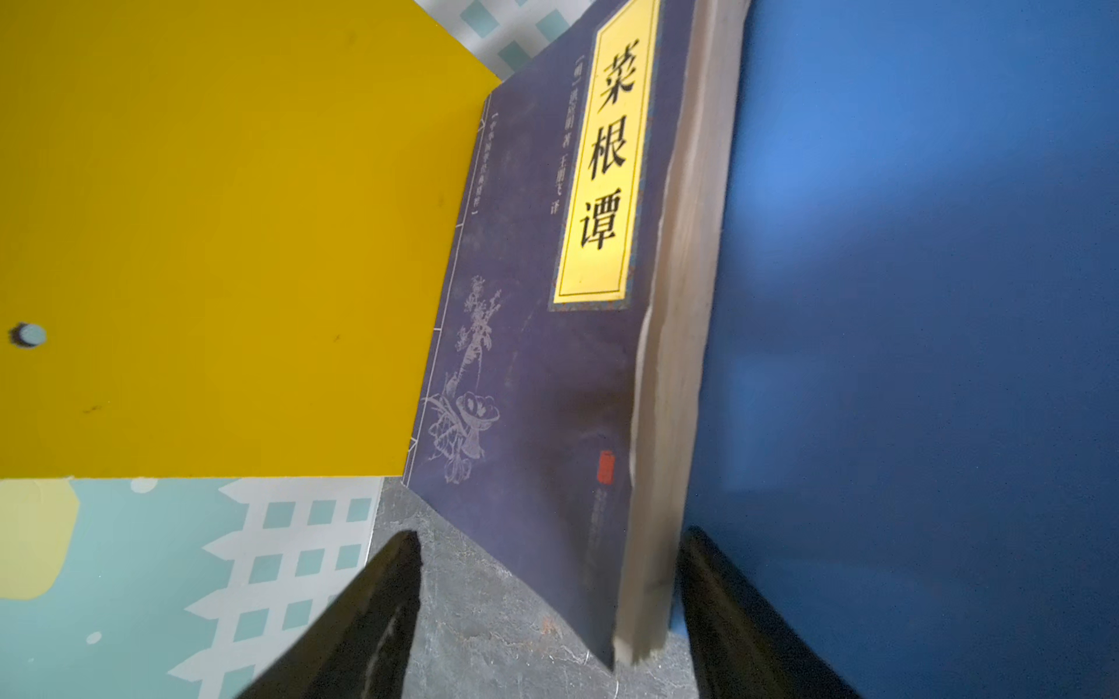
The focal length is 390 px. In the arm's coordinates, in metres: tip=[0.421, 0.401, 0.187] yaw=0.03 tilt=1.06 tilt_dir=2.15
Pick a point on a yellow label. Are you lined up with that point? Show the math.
Yellow label: at (597, 271)
Spot straight below the gripper: (579, 558)
Error right in the image ≈ 0.012 m
Error up in the image ≈ 0.074 m
Image right, in the arm's axes = (cos(yaw), sin(yaw)) = (cos(0.03), sin(0.03)) = (1.000, 0.030)
Image up, in the arm's axes = (-sin(yaw), cos(yaw)) = (-0.030, 1.000)
Move = error right * image right + error up * image up = 0.012 * (1.000, 0.030) + 0.074 * (-0.030, 1.000) = (0.010, 0.074) m
Goal = tip + move = (0.421, 0.401) + (0.010, 0.074) = (0.431, 0.475) m
Length of the move = sqrt(0.010^2 + 0.074^2) = 0.075 m
Lined up (within 0.02 m)? 0.075 >= 0.02, so no
